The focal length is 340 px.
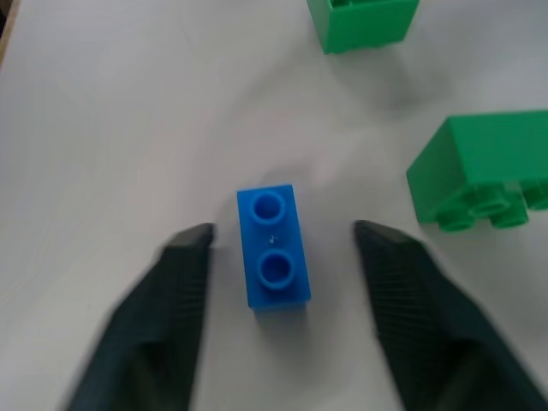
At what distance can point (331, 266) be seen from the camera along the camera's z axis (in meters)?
0.10

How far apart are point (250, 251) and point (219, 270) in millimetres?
14

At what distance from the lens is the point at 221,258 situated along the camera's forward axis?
0.10 metres

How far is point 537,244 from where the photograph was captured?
0.10m

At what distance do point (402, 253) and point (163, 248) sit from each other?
59 mm

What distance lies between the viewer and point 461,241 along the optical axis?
0.10 meters

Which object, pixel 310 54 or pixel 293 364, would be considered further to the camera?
pixel 310 54

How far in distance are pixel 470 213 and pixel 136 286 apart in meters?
0.09

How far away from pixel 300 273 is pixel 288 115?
0.06m

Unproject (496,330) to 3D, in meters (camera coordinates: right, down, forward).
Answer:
(0.045, 0.025, 0.066)

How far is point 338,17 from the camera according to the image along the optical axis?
0.381 feet

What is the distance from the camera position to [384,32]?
125 mm

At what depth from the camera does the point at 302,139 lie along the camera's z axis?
0.392 feet

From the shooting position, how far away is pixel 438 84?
12.3 centimetres

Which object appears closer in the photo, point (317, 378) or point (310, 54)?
point (317, 378)

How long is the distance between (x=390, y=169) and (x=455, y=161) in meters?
0.03

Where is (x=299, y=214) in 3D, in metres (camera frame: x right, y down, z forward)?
(0.009, 0.003, 0.108)

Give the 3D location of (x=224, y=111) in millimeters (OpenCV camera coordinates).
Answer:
(-17, -35, 127)

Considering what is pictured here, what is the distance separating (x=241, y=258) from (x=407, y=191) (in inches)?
2.28

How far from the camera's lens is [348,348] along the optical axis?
9.2cm
